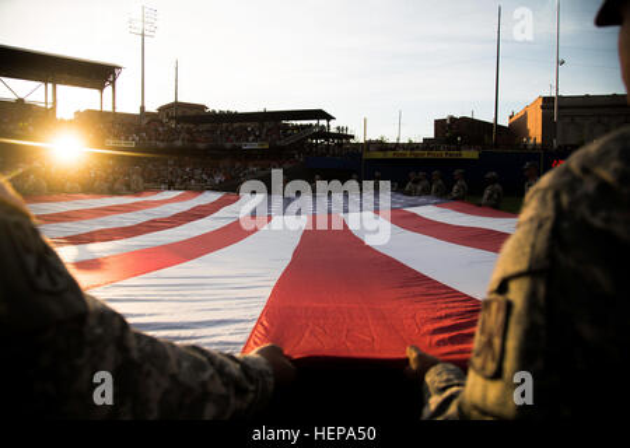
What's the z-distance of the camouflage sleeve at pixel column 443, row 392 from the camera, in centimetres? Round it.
95 centimetres.
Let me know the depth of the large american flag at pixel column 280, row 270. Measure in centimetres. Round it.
207 centimetres.
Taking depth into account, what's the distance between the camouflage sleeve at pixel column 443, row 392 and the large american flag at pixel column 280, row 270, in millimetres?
1211 millimetres.
